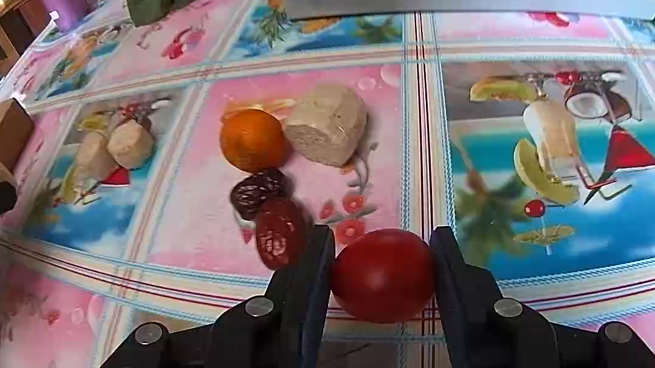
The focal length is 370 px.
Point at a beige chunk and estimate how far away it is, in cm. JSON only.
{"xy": [324, 126], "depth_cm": 15.5}
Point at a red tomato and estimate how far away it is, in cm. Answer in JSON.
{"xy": [382, 280], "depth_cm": 9.9}
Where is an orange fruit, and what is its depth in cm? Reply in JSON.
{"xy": [254, 143], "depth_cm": 16.0}
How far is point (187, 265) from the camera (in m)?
0.15
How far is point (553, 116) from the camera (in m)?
0.18
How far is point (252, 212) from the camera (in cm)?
15.1
